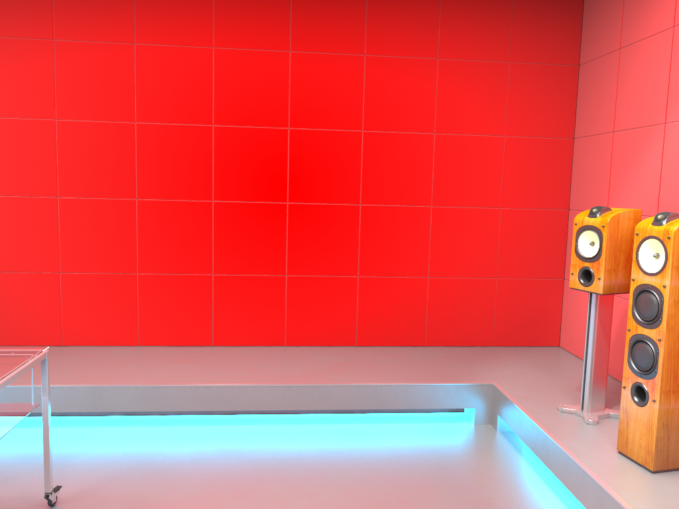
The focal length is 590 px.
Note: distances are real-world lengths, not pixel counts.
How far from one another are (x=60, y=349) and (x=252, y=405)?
4.89 feet

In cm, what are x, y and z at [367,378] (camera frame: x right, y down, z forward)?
(16, 73, 346)

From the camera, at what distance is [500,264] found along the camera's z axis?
13.7 ft

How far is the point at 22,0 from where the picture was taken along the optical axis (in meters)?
3.70

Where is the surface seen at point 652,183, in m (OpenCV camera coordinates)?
(1.73, -0.39, 3.25)

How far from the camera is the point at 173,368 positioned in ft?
11.7

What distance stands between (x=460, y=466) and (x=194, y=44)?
301cm

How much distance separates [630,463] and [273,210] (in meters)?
2.55

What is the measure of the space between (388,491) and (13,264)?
2.84 m

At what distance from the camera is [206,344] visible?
4055mm

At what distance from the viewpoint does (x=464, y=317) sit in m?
4.21

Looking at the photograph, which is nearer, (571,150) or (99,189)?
(99,189)

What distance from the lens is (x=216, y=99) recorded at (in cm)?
388

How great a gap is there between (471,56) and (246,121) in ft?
5.21

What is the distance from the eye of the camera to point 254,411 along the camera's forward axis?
3526mm

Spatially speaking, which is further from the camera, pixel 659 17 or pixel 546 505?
pixel 659 17

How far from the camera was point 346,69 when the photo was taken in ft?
12.9

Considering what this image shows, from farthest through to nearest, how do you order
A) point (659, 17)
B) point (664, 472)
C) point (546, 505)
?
point (659, 17) > point (546, 505) > point (664, 472)

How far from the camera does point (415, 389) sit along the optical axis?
3394 millimetres

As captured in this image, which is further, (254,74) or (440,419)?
(254,74)

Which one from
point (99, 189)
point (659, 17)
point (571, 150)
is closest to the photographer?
point (659, 17)

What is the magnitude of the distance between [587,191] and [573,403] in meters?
1.52

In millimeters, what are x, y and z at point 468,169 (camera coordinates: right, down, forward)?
(897, -592, 4088)
